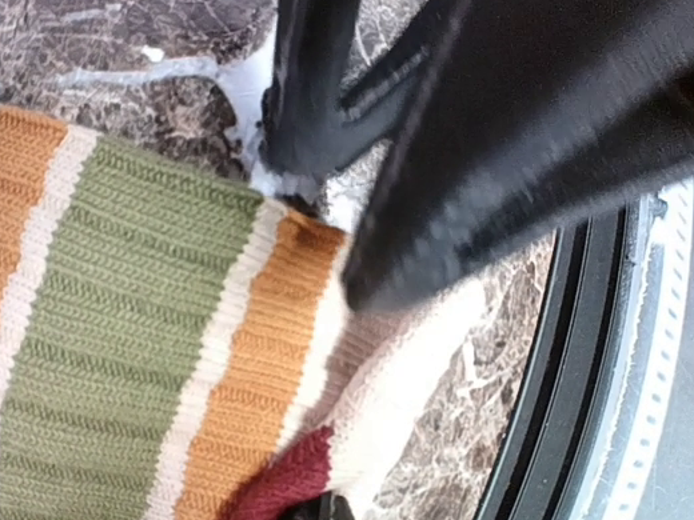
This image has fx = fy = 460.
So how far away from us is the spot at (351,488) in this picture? 8.7 cm
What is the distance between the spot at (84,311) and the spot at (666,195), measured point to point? 24.2 cm
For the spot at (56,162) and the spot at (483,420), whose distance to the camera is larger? the spot at (483,420)
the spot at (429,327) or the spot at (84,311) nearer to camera the spot at (84,311)
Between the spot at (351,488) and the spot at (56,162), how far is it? 8.5 cm
